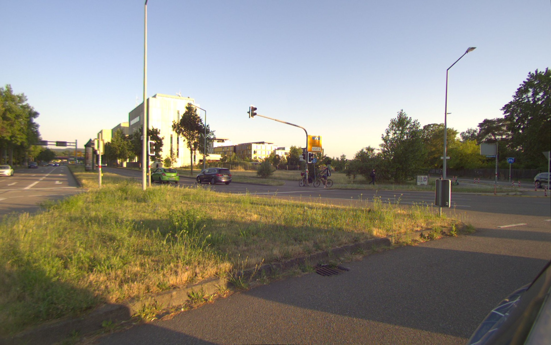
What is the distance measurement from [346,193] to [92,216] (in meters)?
14.9

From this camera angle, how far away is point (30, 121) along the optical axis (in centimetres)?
4887

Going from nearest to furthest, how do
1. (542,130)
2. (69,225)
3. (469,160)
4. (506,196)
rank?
(69,225) → (506,196) → (542,130) → (469,160)

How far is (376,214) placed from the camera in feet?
25.7

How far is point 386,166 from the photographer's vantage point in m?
31.1

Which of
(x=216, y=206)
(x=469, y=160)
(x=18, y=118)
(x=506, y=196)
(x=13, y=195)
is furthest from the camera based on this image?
(x=469, y=160)

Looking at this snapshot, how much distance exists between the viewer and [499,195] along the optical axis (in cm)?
1820

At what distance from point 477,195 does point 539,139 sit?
5221 centimetres

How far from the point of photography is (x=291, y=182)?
3026cm

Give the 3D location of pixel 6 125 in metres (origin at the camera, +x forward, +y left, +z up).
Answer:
(45.95, 42.85, 6.81)

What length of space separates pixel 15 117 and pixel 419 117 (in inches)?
2488

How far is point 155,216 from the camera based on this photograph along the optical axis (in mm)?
7265

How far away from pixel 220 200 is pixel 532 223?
32.1ft

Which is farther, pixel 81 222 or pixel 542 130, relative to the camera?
pixel 542 130

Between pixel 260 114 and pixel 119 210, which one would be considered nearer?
pixel 119 210

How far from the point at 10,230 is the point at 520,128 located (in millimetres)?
72419

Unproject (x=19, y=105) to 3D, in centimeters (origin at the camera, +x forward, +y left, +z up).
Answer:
(4662, 4137, 1000)

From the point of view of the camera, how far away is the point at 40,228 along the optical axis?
18.4ft

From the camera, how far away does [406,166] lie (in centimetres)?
3039

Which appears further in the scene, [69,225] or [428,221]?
[428,221]

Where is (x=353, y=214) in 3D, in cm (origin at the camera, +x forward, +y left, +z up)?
(785, -224, -121)

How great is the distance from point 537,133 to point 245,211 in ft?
205

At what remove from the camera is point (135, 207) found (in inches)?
332
